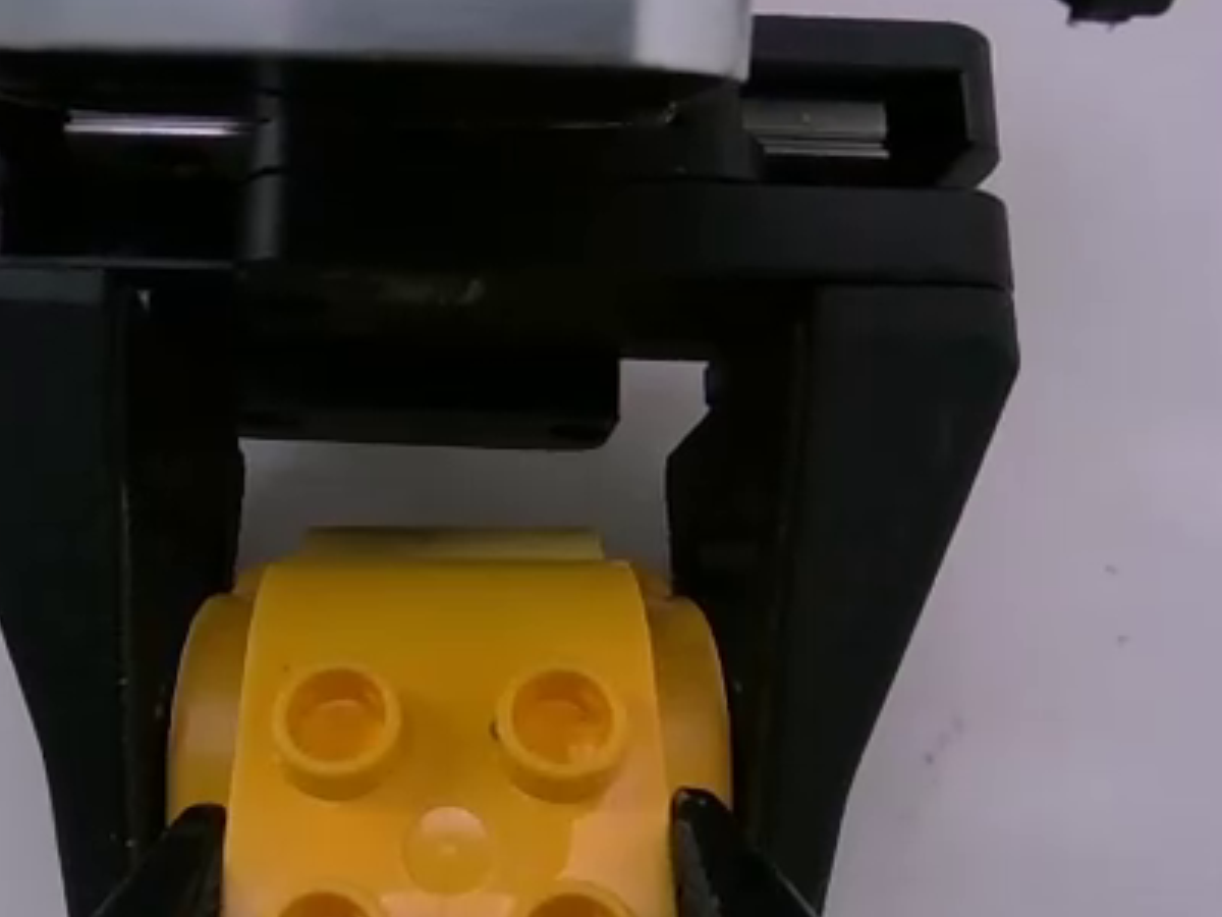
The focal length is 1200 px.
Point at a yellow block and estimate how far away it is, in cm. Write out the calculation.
Pixel: (429, 722)
Edge pixels: (227, 842), (667, 842)
Apparent size = 667 - 227 = 440 px
Physical size ≈ 3.2 cm
Distance = focal length · physical size / apparent size = 1200 · 3.2 / 440 = 8.7 cm
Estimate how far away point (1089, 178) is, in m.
0.218
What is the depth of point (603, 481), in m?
0.174
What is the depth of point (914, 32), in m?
0.117
